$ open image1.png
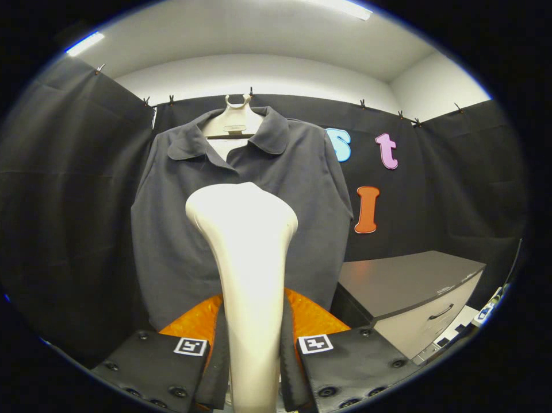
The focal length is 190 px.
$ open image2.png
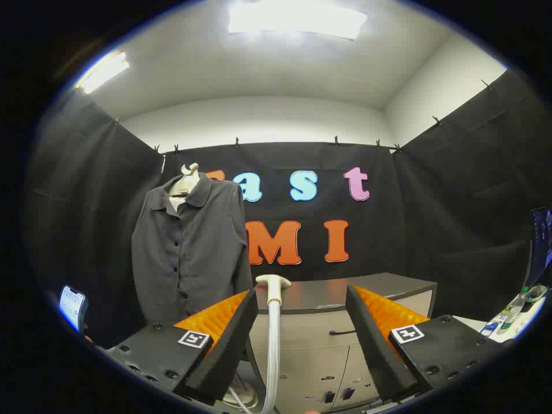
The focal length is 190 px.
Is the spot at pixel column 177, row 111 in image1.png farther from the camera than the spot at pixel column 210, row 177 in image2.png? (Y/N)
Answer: N.
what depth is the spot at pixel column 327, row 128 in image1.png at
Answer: 111.4 cm.
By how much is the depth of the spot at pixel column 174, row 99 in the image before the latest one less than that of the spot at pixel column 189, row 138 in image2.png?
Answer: 112.9 cm.
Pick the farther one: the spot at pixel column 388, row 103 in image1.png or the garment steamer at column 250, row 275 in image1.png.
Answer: The spot at pixel column 388, row 103 in image1.png.
